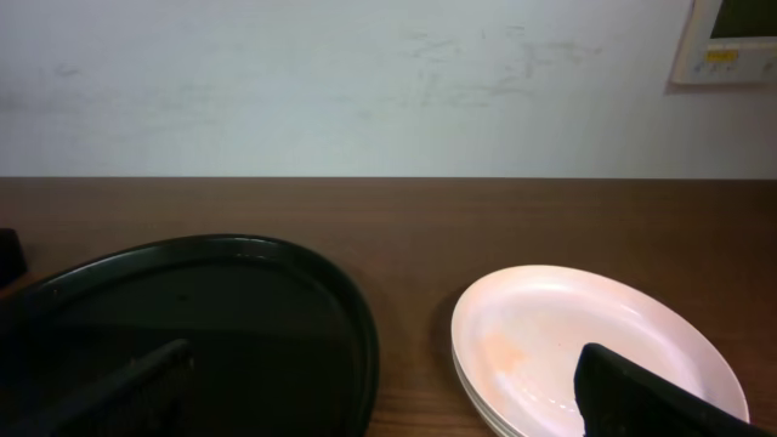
Query: Side of the small tray @ <240, 293> with respect to the end effector: left or right?
Result: left
Query: How far forward, along the gripper's axis, is the small tray @ <240, 293> from the tips of the jaws (m)?
Result: 0.248
